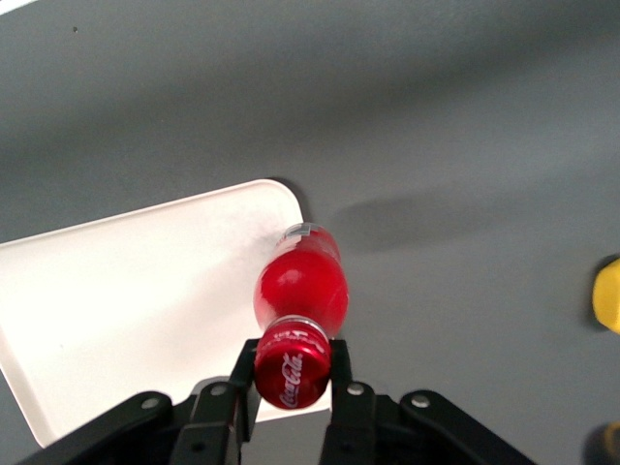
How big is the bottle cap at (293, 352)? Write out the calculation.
Actual size: about 3.1 cm
Endpoints: (293, 316), (293, 408)
Size in the image = 408 - 316 = 92 px
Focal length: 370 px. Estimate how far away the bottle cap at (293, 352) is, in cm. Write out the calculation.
Depth = focal length * actual size / size in the image = 370 * 3.1 / 92 = 12.5 cm
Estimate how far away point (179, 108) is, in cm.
35.2
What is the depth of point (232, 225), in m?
0.38
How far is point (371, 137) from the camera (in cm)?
35.5
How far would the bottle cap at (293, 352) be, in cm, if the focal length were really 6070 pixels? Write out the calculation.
Depth = focal length * actual size / size in the image = 6070 * 3.1 / 92 = 204.5 cm
